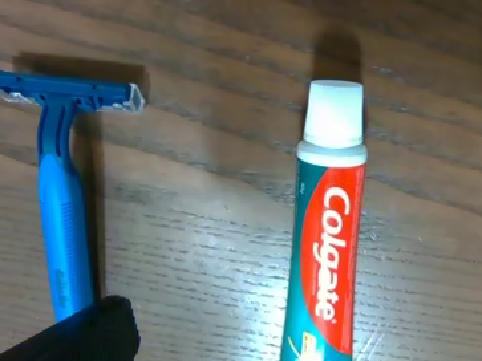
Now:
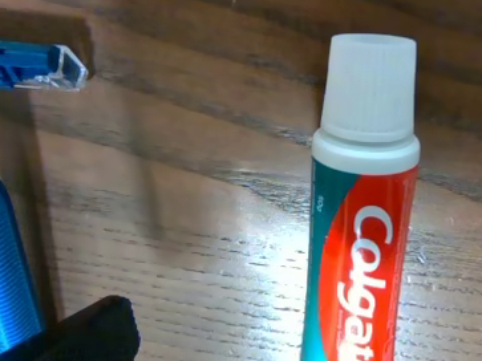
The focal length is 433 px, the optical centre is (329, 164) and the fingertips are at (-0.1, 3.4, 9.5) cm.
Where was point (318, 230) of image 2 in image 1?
[300, 206]
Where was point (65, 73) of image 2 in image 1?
[134, 102]
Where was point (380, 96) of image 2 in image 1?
[340, 118]
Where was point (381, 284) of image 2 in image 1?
[343, 243]
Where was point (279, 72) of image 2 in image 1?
[276, 103]
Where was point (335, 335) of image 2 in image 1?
[311, 282]
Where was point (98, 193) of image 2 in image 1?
[142, 187]
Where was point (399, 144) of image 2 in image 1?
[353, 148]
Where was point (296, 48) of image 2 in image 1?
[288, 88]
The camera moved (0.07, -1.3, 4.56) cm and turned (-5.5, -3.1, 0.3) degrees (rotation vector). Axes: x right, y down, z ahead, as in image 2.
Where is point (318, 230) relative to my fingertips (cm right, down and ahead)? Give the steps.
Same point in image 1: (300, 206)
Lens distortion: small
Corrected for the turn = (300, 206) rotated by (5.5, 3.1, -0.3) degrees = (324, 164)
Shift in y = 164 − 230 = -66 px
Pixels from centre = 164 − 164 = 0 px
Depth = (focal length × move down − pixels from centre × move ahead) ÷ shift = (433 × (-1.3) − 0 × 4.56) ÷ (-66) = (-562.9 − 0) ÷ (-66) = -562.9 ÷ (-66) = 8.5 cm
Right of the camera = (x − centre x) × depth ÷ focal length = (318 − 329) × 8.5 ÷ 433 = -0.2 cm
Down from the camera = (y − centre y) × depth ÷ focal length = (230 − 164) × 8.5 ÷ 433 = 1.3 cm
From the fingertips = (right, down, depth) − fingertips = (-0.2, 1.3, 8.5) − (-0.1, 3.4, 9.5) = (-0.1, -2.1, -1.0) cm
Is that point where the fingertips would close? no
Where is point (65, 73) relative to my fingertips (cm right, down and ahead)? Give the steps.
Same point in image 1: (134, 102)
Lens distortion: small
Corrected for the turn = (134, 102) rotated by (5.5, 3.1, -0.3) degrees = (158, 62)
Shift in x = 158 − 65 = 93 px
Pixels from centre = 158 − 329 = -171 px
Depth = (focal length × move right − pixels from centre × move ahead) ÷ shift = (433 × 0.07 − (-171) × 4.56) ÷ 93 = (30.31 − (-779.76)) ÷ 93 = 810.07 ÷ 93 = 8.7 cm
Right of the camera = (x − centre x) × depth ÷ focal length = (65 − 329) × 8.7 ÷ 433 = -5.3 cm
Down from the camera = (y − centre y) × depth ÷ focal length = (73 − 164) × 8.7 ÷ 433 = -1.8 cm
From the fingertips = (right, down, depth) − fingertips = (-5.3, -1.8, 8.7) − (-0.1, 3.4, 9.5) = (-5.2, -5.2, -0.8) cm
Is that point where the fingertips would close? no
